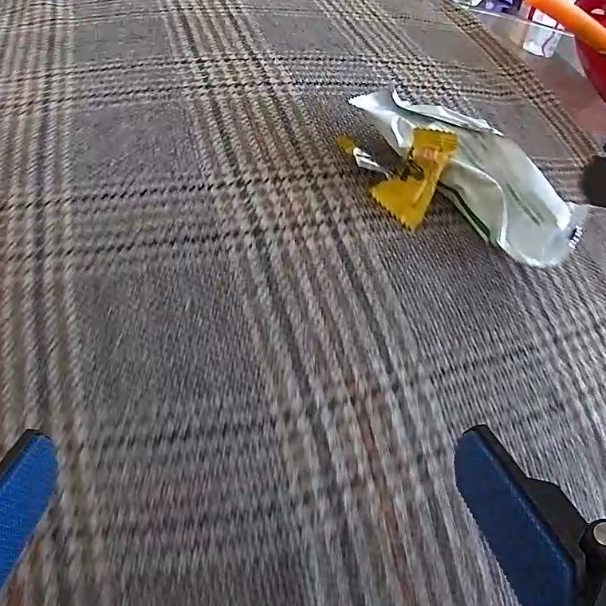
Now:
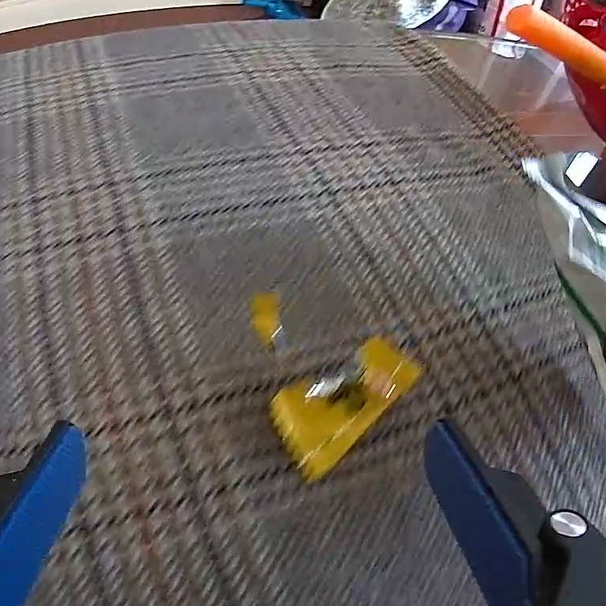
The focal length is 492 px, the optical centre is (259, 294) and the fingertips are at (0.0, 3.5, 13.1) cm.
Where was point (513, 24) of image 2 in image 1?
[534, 0]
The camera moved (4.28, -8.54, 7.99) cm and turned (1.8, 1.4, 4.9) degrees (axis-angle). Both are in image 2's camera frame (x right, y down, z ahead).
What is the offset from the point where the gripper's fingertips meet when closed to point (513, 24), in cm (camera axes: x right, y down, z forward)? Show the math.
Same point in image 1: (534, 0)
Lens distortion: too large to triangulate
Depth by eye ≈ 22.5 cm
Right of the camera ≈ 14.7 cm
Down from the camera ≈ -15.6 cm
From the fingertips = (right, down, depth) − fingertips = (14.7, -15.6, 22.5) − (0.0, 3.5, 13.1) = (14.7, -19.1, 9.4) cm
Between the fingers? no
